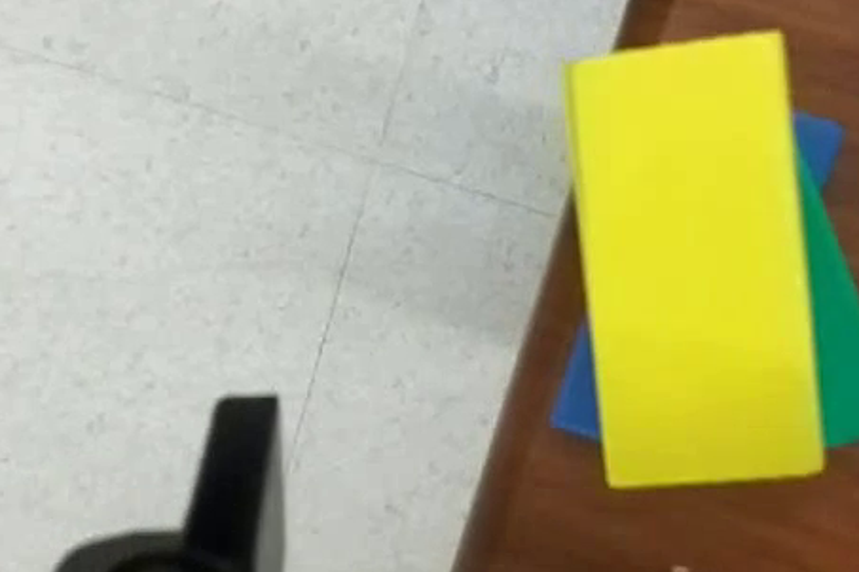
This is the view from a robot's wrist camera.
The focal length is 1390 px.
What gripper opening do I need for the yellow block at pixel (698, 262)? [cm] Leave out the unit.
2.9
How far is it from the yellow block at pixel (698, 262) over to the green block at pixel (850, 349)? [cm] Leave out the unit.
2.9
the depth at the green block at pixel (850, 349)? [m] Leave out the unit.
0.196
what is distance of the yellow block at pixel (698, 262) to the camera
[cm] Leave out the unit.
18.5
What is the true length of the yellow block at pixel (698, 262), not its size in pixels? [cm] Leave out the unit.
5.8
